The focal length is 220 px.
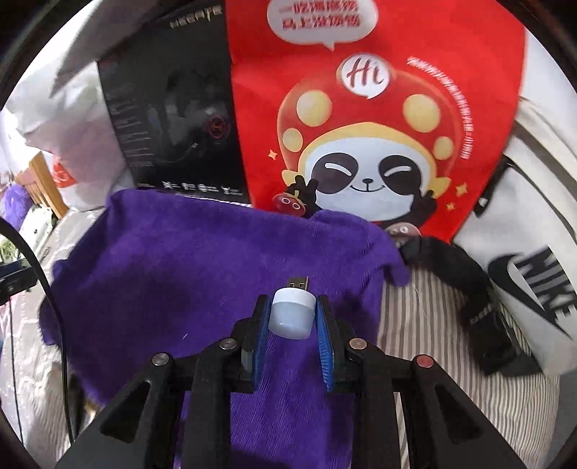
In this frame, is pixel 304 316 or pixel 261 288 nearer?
pixel 304 316

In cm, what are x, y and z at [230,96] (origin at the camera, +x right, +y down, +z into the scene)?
(-5.6, -13.2, 15.9)

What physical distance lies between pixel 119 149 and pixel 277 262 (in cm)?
29.8

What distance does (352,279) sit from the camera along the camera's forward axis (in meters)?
0.170

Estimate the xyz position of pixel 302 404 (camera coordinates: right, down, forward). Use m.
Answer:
(0.007, 0.109, 0.124)

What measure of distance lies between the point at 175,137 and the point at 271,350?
235 millimetres

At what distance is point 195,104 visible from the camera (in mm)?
168

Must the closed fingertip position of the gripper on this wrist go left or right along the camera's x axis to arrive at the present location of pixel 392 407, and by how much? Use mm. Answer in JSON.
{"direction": "right", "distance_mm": 28}

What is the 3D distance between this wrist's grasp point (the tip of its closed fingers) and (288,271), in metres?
0.063

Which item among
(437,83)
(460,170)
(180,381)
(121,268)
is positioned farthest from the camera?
(121,268)

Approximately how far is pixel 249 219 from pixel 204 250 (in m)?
0.057

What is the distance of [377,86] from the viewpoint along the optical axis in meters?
0.116

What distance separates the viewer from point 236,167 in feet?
0.722

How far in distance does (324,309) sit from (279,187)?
0.132 metres

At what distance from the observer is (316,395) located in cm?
12.8

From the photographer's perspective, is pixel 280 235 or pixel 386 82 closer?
pixel 386 82

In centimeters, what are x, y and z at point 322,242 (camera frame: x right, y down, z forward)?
(2.4, -0.2, 18.1)

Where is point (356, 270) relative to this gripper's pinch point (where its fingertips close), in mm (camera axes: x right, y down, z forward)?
(49, -16, 41)

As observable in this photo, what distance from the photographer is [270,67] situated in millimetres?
124

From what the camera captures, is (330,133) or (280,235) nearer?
(330,133)

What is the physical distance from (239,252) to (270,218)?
4.4 centimetres

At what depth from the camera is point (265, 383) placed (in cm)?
13.3

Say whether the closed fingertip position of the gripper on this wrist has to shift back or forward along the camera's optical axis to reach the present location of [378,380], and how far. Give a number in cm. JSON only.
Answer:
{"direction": "back", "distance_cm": 7.0}

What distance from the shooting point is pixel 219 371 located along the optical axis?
0.207ft

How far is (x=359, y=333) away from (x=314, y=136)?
14.7cm

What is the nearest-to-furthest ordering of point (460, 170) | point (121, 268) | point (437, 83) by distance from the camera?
1. point (437, 83)
2. point (460, 170)
3. point (121, 268)

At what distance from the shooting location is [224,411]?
0.161 ft
